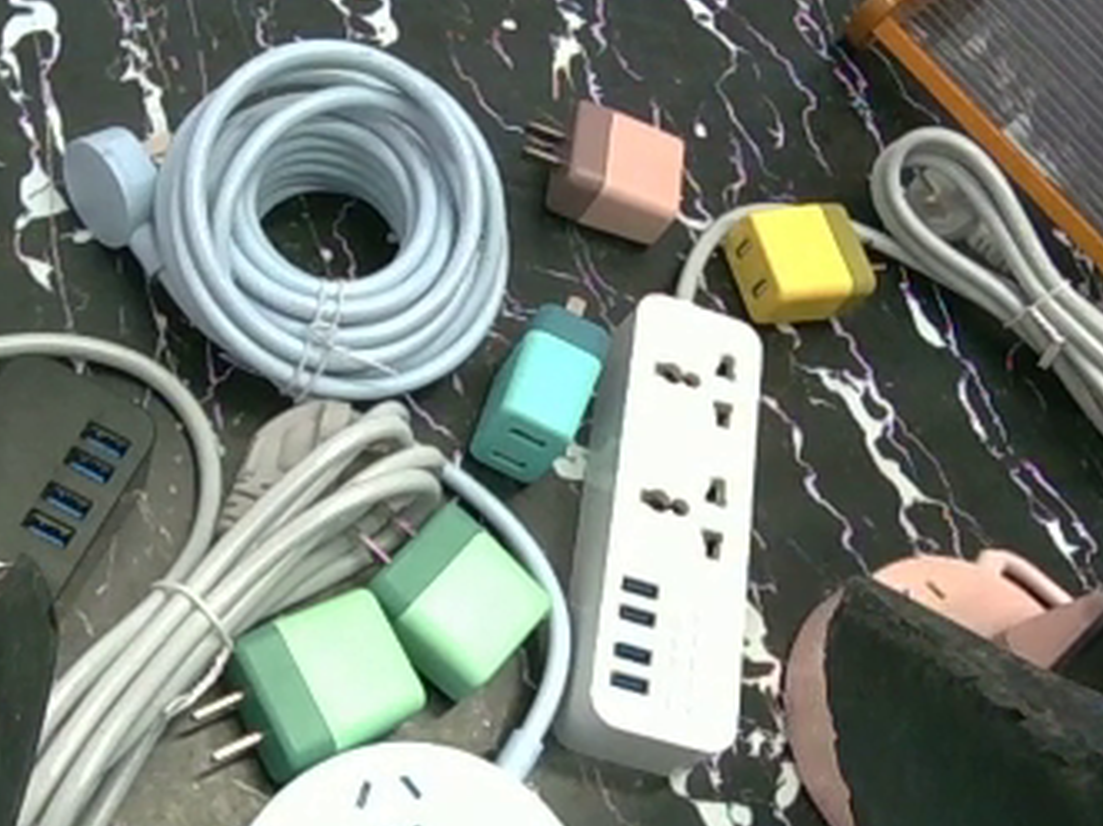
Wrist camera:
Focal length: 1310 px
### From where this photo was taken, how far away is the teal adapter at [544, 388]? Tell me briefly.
Depth: 0.41 meters.

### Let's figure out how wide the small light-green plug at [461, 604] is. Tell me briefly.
Looks like 0.04 meters.

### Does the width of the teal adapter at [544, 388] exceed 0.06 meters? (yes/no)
No

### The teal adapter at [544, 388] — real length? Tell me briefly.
0.06 meters, roughly.

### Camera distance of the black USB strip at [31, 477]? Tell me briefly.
It's about 0.36 meters away.

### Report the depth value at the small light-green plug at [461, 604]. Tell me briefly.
Estimated at 0.39 meters.

